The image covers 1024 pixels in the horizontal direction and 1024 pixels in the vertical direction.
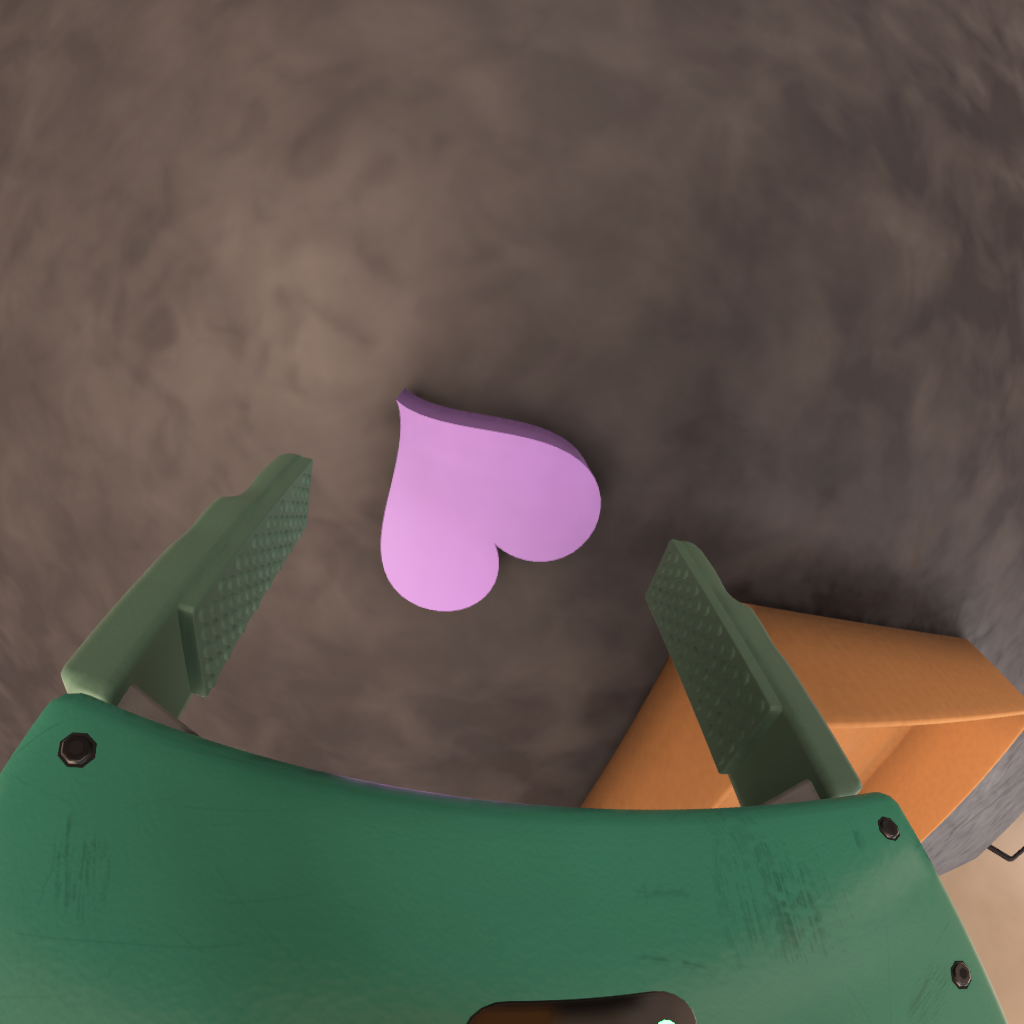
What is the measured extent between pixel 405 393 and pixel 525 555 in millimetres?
77

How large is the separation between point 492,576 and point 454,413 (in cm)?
6.5

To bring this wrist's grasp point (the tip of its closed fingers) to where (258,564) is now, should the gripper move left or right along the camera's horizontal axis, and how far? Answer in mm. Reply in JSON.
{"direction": "left", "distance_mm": 49}

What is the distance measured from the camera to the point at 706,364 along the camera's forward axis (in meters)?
0.193

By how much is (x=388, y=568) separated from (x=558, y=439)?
8.3 centimetres

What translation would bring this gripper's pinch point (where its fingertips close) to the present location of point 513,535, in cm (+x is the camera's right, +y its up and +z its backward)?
(0.7, -0.3, -4.9)

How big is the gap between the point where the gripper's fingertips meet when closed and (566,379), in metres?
0.079

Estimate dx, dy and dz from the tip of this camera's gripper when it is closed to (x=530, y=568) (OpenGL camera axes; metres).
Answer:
(0.014, -0.019, -0.081)

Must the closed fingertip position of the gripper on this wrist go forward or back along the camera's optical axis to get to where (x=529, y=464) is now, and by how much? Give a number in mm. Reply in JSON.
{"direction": "forward", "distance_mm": 38}

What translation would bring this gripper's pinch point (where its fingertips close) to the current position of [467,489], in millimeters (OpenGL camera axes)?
(-10, 14, -41)

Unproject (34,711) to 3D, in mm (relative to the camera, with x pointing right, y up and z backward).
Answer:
(-383, -160, -266)

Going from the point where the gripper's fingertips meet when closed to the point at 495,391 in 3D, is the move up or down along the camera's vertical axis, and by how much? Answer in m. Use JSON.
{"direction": "up", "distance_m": 0.052}

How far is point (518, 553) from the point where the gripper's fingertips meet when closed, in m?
0.054

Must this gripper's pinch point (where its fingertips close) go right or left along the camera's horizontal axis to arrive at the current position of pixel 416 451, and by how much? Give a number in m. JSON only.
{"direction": "left", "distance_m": 0.028}

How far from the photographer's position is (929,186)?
15.6cm

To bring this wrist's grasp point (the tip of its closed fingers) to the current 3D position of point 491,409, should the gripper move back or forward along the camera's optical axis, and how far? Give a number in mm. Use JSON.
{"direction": "forward", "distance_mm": 51}

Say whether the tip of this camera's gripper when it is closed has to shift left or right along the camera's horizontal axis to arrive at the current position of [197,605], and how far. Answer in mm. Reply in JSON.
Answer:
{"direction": "left", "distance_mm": 45}

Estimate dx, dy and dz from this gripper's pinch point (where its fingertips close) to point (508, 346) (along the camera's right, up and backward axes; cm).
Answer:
(0.5, 6.8, -4.1)

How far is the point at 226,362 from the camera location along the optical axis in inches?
7.13

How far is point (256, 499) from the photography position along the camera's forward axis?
105mm
